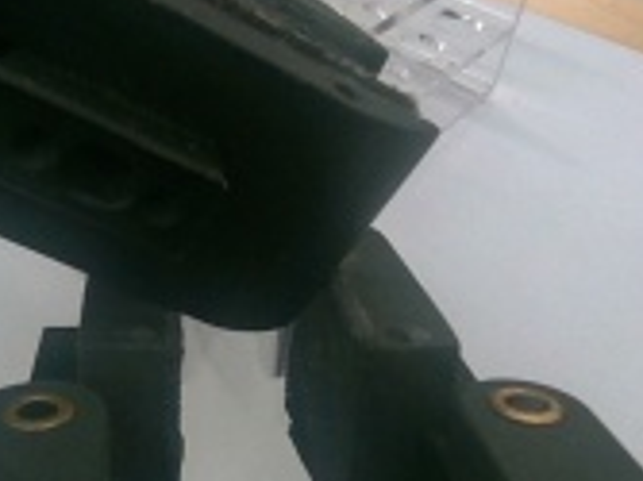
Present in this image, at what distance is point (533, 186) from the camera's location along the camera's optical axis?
0.982 ft

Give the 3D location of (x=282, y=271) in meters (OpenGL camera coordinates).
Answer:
(-0.003, -0.002, -0.067)

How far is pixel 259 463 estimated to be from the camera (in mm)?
201

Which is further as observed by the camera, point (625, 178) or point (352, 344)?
point (625, 178)

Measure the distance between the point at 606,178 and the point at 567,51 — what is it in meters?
0.084

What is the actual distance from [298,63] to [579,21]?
40.9 cm

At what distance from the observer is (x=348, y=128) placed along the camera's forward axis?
62mm

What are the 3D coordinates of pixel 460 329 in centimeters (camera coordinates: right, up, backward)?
(3.8, -2.5, -24.6)

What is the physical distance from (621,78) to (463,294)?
15.2 centimetres

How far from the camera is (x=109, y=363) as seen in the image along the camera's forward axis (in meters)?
0.082

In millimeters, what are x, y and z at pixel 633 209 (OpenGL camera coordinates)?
(100, 9, -299)

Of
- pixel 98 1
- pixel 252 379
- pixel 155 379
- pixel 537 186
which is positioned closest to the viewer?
pixel 98 1

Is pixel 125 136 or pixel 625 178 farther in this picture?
pixel 625 178

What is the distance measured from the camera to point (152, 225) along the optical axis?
0.202 feet

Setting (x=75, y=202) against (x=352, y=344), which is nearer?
(x=75, y=202)

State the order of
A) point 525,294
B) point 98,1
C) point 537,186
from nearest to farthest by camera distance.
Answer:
point 98,1 < point 525,294 < point 537,186

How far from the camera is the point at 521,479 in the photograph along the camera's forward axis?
0.228 ft

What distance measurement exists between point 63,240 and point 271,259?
16 millimetres

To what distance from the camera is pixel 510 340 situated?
0.245 metres

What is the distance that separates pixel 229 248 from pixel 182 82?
13 millimetres

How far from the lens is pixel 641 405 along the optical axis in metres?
0.235

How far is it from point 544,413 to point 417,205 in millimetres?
203

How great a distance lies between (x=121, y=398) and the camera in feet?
0.273
